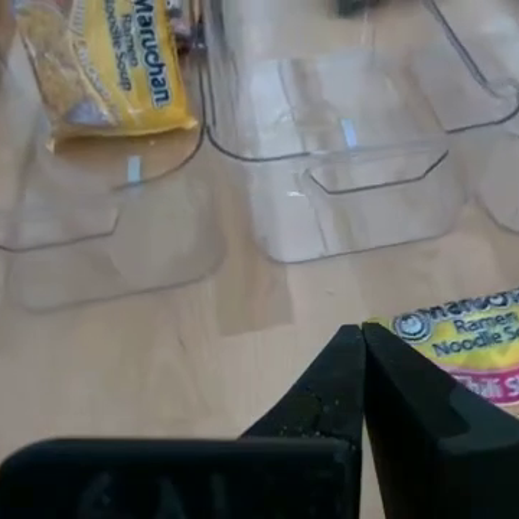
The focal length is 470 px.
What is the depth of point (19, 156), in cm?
38.3
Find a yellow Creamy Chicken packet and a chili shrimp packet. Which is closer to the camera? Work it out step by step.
Yellow Creamy Chicken packet: pixel (100, 42), depth: about 34.8 cm
Chili shrimp packet: pixel (513, 339), depth: about 24.4 cm
Depths: 24.4 < 34.8
Closer: chili shrimp packet
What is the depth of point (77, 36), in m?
0.344
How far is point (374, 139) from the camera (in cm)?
37.7
